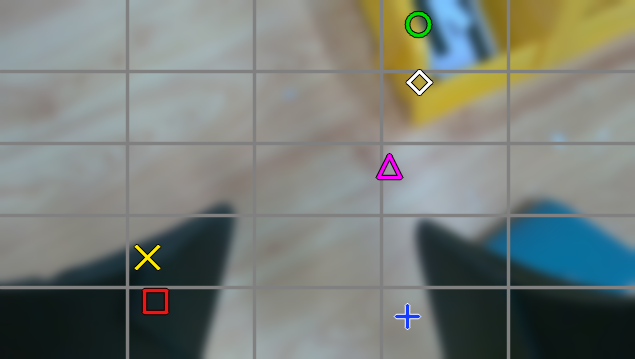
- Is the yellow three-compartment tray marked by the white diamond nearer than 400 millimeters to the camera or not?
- Yes
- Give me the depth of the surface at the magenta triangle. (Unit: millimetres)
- Around 263 millimeters
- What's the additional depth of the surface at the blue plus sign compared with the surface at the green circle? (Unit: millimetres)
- Around 67 millimeters
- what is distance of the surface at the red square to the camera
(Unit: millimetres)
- Around 90 millimeters
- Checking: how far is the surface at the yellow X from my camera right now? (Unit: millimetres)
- Around 95 millimeters
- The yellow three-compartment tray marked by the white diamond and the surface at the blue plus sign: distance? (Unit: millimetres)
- Around 178 millimeters
